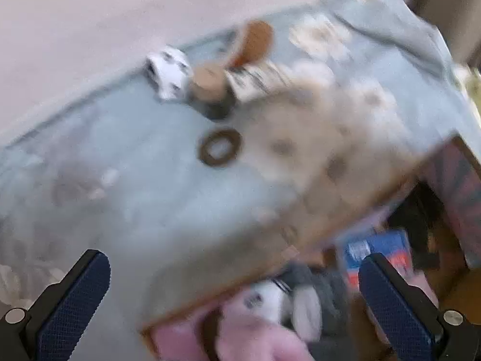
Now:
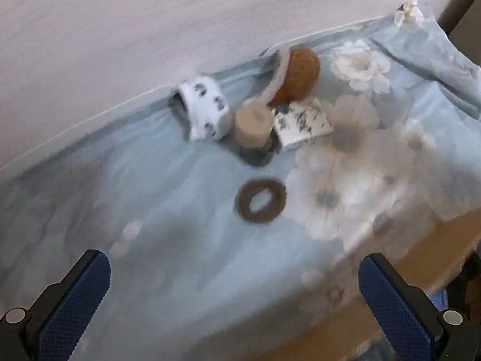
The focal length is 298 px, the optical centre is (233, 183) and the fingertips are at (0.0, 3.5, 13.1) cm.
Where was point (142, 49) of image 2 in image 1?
[117, 25]
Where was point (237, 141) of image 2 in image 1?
[199, 99]
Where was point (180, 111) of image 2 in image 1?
[151, 77]
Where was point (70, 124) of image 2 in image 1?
[59, 91]
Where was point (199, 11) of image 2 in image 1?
out of view
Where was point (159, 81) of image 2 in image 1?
[134, 53]
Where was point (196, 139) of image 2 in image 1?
[166, 100]
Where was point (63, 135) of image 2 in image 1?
[53, 101]
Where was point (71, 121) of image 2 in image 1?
[60, 89]
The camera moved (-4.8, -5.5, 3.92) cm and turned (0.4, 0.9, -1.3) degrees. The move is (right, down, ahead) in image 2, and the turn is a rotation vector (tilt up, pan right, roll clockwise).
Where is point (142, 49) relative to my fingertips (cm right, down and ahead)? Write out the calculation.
In image 1: (117, 25)
Lens distortion: too large to triangulate
Depth ≈ 23.2 cm
Right of the camera ≈ -7.9 cm
Down from the camera ≈ -11.6 cm
Offset = (right, down, depth) − fingertips = (-7.9, -11.6, 23.2) − (0.0, 3.5, 13.1) = (-7.9, -15.1, 10.1) cm
Would closing now pinch that exact spot? no
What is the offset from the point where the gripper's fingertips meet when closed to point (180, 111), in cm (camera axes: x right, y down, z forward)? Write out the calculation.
In image 1: (151, 77)
Lens distortion: too large to triangulate
Depth ≈ 32.3 cm
Right of the camera ≈ -5.9 cm
Down from the camera ≈ -8.0 cm
Offset = (right, down, depth) − fingertips = (-5.9, -8.0, 32.3) − (0.0, 3.5, 13.1) = (-5.9, -11.5, 19.2) cm
Would closing now pinch that exact spot? no
